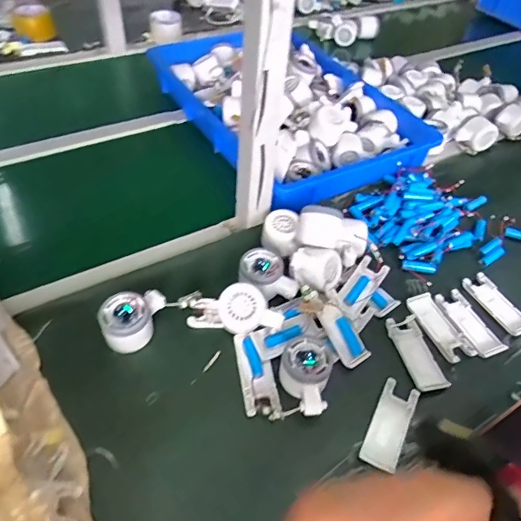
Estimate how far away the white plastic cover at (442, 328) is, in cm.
58.0
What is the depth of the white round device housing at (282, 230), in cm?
63.5
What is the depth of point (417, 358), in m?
0.544
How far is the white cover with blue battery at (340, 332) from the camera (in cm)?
54.3
